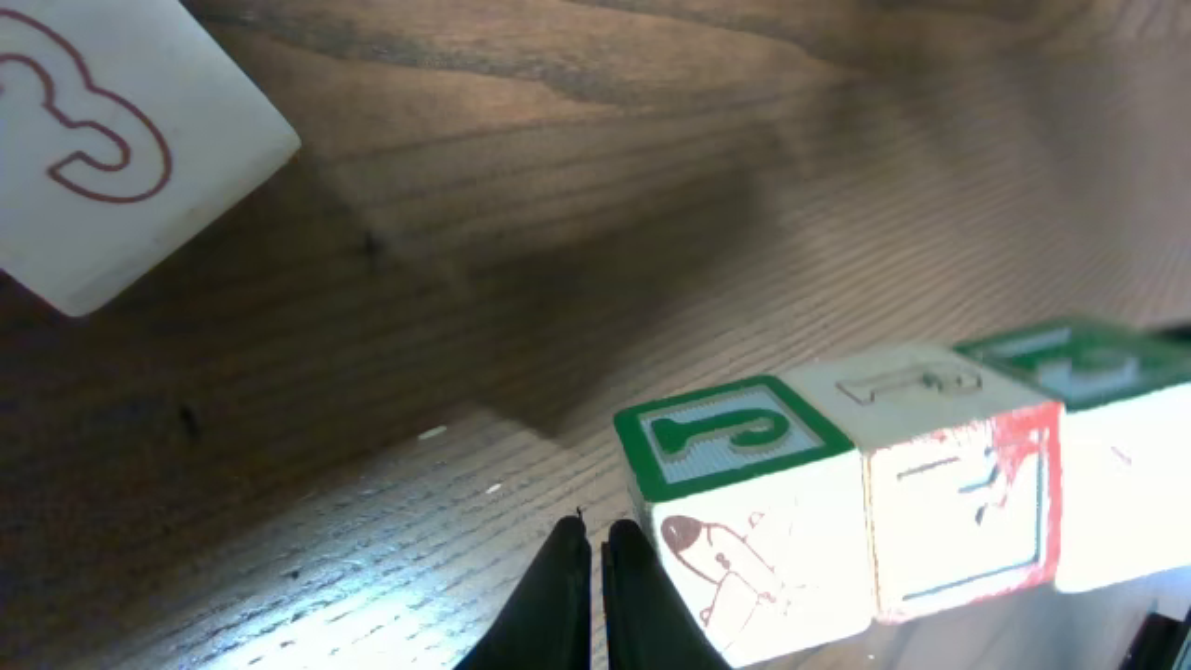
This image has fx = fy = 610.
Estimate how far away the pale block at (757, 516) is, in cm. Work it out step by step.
Real size ~ 2.9 cm
Opposite edges: (657, 545), (862, 488)
Apparent size = sqrt((862 - 657)**2 + (545 - 488)**2) = 213 px
Distance from the camera = focal length * real size / apparent size = 610 * 2.9 / 213 = 8.3 cm
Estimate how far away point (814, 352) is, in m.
0.180
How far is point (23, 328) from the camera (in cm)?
7.9
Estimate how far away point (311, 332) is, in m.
0.100
